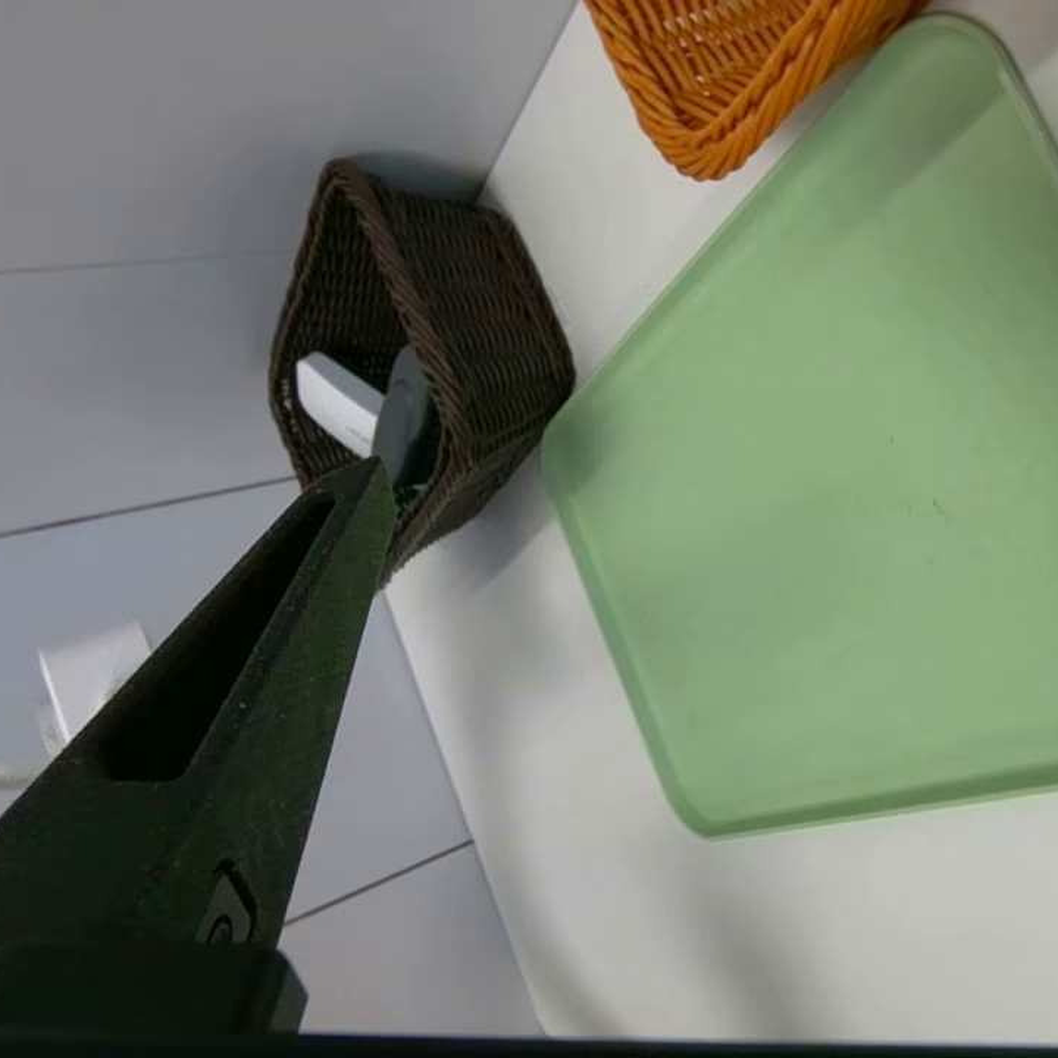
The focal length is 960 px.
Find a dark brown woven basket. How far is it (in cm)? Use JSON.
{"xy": [410, 276], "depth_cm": 50.3}
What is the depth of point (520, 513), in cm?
67.6
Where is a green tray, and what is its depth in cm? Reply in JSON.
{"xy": [855, 435], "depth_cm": 40.1}
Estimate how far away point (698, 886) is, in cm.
59.3
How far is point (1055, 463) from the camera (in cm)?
33.0
